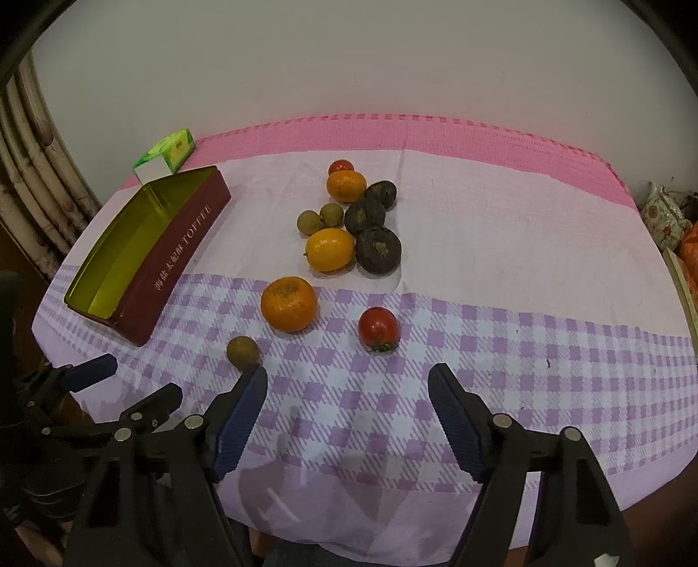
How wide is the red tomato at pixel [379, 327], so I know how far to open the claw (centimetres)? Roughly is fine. 3
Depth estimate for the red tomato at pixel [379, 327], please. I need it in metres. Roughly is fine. 0.17
